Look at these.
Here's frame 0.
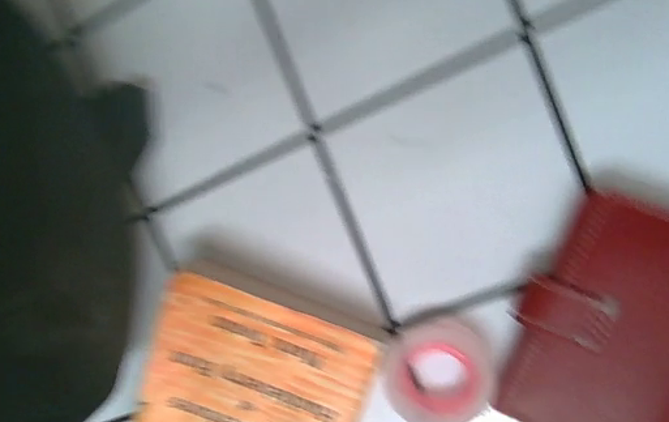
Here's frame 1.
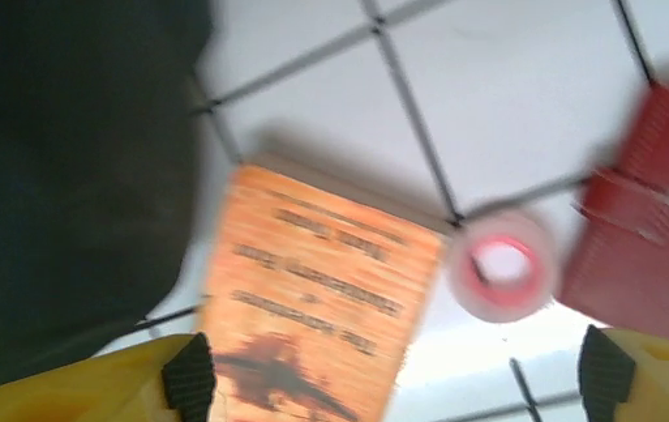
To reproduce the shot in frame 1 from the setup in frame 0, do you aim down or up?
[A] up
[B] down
[B]

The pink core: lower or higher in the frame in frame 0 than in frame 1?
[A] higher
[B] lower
[B]

